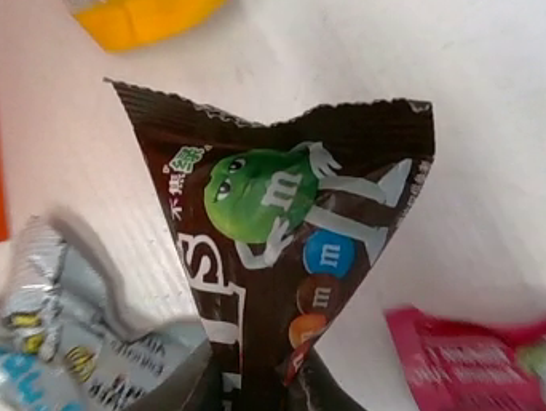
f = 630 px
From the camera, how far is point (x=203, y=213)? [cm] Approx. 11.6 centimeters
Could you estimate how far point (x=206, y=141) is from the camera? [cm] Approx. 12.1 centimeters
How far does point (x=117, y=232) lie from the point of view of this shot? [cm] Approx. 22.7 centimeters
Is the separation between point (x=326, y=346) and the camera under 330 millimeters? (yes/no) Yes
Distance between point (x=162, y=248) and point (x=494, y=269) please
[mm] Approx. 114 millimeters
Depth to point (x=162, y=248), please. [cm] Approx. 22.4 centimeters
